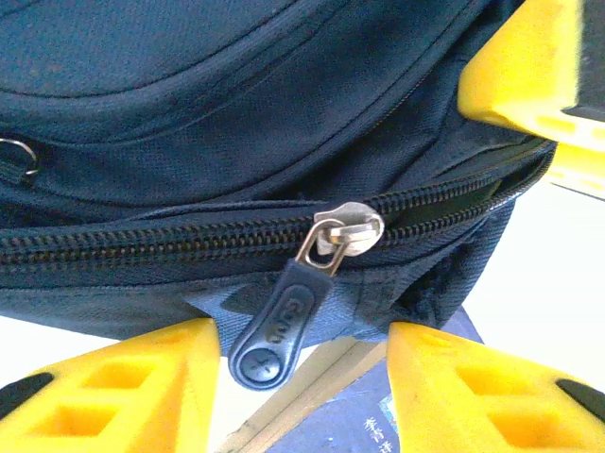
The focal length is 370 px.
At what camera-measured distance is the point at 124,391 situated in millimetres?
60

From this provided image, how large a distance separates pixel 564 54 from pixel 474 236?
46 millimetres

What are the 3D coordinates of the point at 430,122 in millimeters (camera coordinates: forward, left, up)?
(103, -36, 29)

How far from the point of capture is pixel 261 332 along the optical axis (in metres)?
0.083

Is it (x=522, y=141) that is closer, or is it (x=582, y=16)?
(x=582, y=16)

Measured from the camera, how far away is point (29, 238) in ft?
0.207

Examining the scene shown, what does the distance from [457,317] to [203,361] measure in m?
0.094

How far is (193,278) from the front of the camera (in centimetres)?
7.8

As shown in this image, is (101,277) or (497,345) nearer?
(101,277)

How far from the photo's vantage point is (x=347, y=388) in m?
0.128

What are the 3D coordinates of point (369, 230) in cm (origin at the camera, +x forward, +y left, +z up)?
(7.6, -1.4, -0.1)

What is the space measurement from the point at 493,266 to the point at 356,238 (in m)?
0.135

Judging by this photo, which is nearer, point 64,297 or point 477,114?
point 64,297

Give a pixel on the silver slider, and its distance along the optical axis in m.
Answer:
[345, 226], 0.076 m

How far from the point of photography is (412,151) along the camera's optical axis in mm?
101

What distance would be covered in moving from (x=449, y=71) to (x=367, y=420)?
0.381ft

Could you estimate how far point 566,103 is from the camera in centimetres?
7.3

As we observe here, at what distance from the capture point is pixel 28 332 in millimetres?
108
